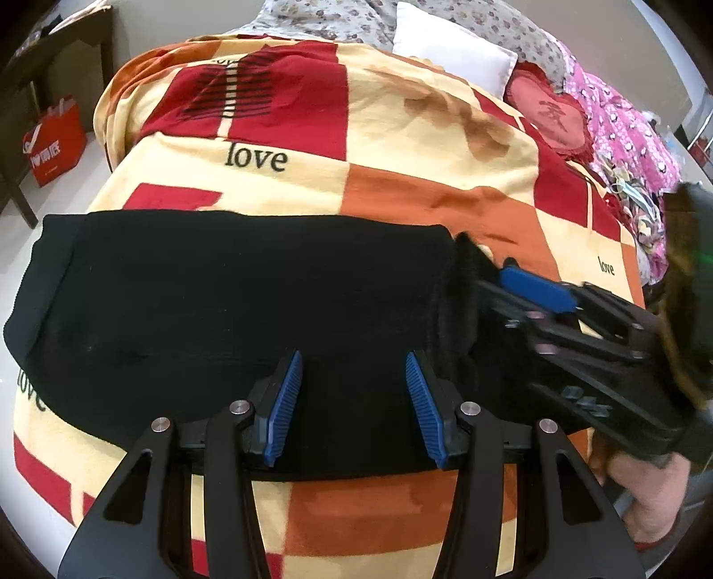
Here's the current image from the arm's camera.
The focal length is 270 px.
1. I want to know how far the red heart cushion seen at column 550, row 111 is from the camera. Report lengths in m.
roughly 0.577 meters
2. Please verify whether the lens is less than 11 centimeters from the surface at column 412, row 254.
no
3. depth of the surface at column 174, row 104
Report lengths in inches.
roughly 8.0 inches
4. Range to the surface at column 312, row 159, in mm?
roughly 204 millimeters
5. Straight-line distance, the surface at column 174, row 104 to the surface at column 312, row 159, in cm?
roughly 19.4 centimeters
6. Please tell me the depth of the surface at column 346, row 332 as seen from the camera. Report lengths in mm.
roughly 135 millimeters
